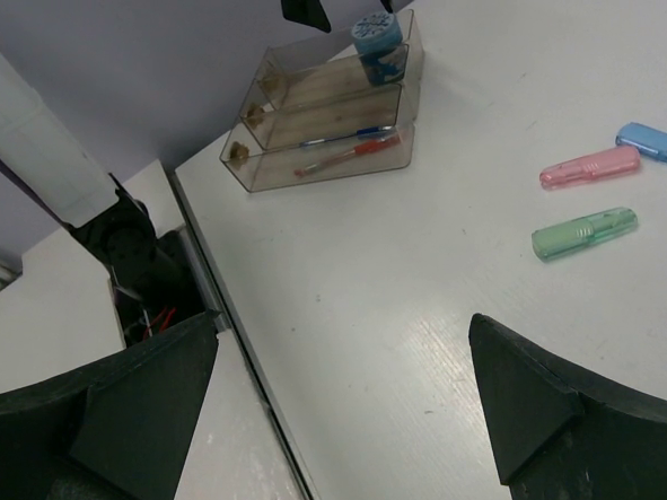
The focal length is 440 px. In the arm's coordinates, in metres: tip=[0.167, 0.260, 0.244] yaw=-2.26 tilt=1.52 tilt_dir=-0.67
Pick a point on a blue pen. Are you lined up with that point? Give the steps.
Blue pen: at (658, 146)
Where the gripper would land if it went straight down: (466, 471)
Error right in the picture ≈ 0.210 m
Error up in the picture ≈ 0.250 m
Picture right, in the arm's axes = (cos(yaw), sin(yaw)) = (cos(-2.26), sin(-2.26)) = (-0.636, -0.772)
Picture up, in the arm's axes = (-sin(yaw), cos(yaw)) = (0.772, -0.636)
Move = error right · picture right + error up · picture up = 0.210 · (-0.636, -0.772) + 0.250 · (0.772, -0.636) = (0.059, -0.321) m
Goal = tip + move = (0.167, 0.260) + (0.059, -0.321) = (0.226, -0.061) m
Distance to move = √(0.059² + (-0.321)²) = 0.326 m
Lined up (within 0.02 m)? 0.326 ≥ 0.02, so no
